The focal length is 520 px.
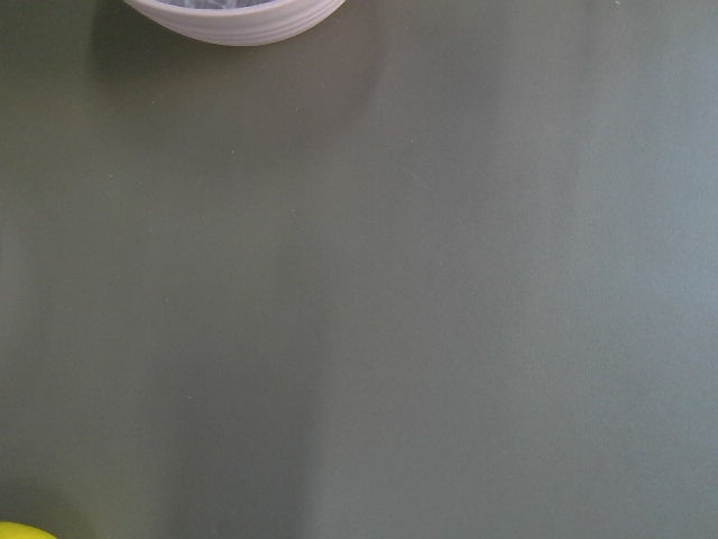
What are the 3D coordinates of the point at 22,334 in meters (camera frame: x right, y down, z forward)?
(-0.224, 0.044, 0.343)

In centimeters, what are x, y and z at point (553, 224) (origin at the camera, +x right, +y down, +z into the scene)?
(12.9, -2.9, 34.6)

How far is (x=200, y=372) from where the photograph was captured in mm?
340

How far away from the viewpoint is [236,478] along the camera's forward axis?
0.333 m

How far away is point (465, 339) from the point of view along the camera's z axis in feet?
1.115

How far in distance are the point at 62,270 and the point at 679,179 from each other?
41.8 centimetres

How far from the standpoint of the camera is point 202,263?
1.136ft

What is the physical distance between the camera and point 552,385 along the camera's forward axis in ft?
1.103

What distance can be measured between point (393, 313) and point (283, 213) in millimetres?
99

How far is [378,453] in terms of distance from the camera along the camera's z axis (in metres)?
0.334

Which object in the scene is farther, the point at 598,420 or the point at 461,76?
the point at 461,76

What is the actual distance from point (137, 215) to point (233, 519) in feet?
0.685

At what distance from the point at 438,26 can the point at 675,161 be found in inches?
7.30

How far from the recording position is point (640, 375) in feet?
1.103

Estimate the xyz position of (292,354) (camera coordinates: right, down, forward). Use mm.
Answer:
(-45, 57, 340)

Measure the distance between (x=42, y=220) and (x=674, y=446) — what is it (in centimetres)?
44.2

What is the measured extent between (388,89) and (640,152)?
175mm

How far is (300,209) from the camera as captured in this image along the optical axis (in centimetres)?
34.9

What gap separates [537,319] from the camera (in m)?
0.340

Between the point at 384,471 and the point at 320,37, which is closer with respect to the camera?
the point at 384,471
